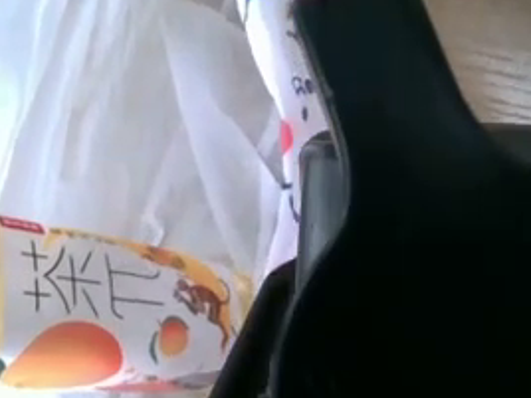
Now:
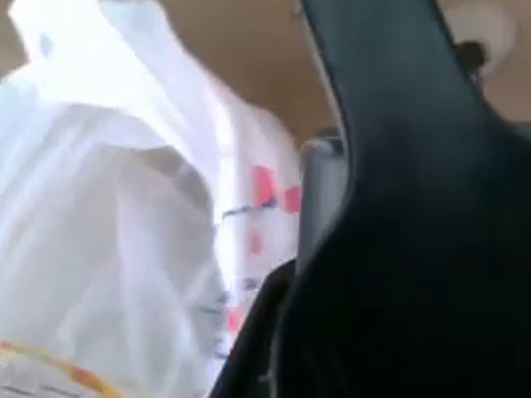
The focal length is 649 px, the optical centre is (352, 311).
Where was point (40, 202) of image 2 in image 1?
[89, 77]
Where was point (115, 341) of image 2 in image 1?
[195, 214]
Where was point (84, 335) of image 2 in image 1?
[168, 215]
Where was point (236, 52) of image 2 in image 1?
out of view
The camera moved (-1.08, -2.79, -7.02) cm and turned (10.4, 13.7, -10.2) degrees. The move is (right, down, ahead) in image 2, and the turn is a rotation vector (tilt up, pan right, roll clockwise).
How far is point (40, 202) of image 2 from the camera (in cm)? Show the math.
In image 1: (89, 77)
Lens distortion: small
Corrected for the turn = (89, 77) rotated by (-10.4, -13.7, 10.2) degrees = (-51, 123)
Parallax in x = -51 − 40 = -91 px
Pixels from centre = -51 − 352 = -403 px
Depth = (focal length × move right − pixels from centre × move ahead) / parallax = (649 × (-1.08) − (-403) × (-7.02)) / (-91) = (-700.92 − 2829.06) / (-91) = -3529.98 / (-91) = 38.8 cm
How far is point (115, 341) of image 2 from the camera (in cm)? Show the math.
In image 1: (195, 214)
Lens distortion: small
Corrected for the turn = (195, 214) rotated by (-10.4, -13.7, 10.2) degrees = (33, 286)
Parallax in x = 33 − 115 = -82 px
Pixels from centre = 33 − 352 = -319 px
Depth = (focal length × move right − pixels from centre × move ahead) / parallax = (649 × (-1.08) − (-319) × (-7.02)) / (-82) = (-700.92 − 2239.38) / (-82) = -2940.3 / (-82) = 35.9 cm
